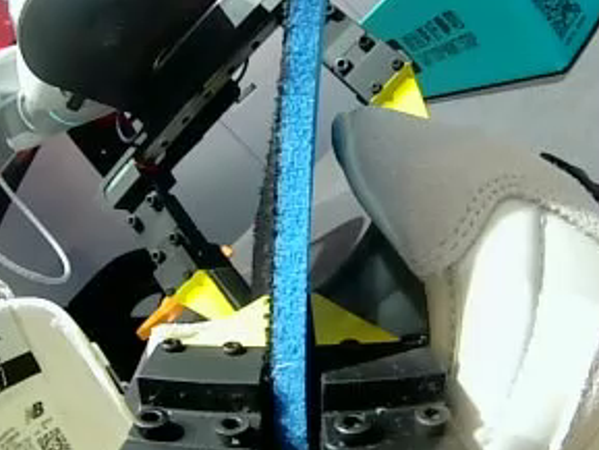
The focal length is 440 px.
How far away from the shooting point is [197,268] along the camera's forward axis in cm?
16.9

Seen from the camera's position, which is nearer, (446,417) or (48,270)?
(446,417)

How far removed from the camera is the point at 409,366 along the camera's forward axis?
0.276ft

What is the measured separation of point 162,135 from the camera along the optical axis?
7.26 inches

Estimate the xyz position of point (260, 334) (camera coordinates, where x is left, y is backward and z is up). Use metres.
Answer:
(0.008, -0.094, -0.024)

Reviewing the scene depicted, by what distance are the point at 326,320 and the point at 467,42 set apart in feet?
1.183

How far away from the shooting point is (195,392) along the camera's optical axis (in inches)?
3.05

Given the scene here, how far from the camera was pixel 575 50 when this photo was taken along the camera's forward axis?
0.920ft

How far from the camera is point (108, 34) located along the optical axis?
0.464ft

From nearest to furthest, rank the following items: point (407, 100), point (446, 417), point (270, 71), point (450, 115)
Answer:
point (446, 417)
point (407, 100)
point (450, 115)
point (270, 71)

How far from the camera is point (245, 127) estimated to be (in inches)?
98.85

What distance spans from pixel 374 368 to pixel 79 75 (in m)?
0.147

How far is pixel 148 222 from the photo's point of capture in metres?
0.183

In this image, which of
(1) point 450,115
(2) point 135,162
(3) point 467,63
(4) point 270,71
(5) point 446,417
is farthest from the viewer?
(4) point 270,71

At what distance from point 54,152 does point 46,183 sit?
21.6 centimetres

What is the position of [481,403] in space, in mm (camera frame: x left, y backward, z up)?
(-35, -75, -36)

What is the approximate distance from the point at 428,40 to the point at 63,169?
104.02 inches

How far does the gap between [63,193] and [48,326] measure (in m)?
2.802

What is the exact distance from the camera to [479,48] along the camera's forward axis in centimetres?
36.0

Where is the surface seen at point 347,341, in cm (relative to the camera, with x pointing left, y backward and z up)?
(-1.1, -9.6, -2.6)

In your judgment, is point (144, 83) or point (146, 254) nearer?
point (144, 83)

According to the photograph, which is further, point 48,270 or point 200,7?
point 48,270

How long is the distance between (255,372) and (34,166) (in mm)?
2961
